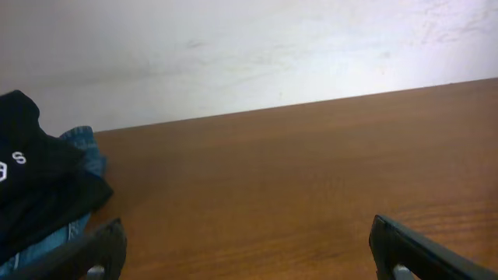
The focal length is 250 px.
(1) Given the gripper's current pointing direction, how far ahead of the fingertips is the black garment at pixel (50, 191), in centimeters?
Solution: Roughly 15.0 cm.
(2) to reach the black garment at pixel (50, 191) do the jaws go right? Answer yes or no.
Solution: No.
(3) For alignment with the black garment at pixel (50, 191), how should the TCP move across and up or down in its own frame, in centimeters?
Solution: Left 21.7 cm and down 9.8 cm.
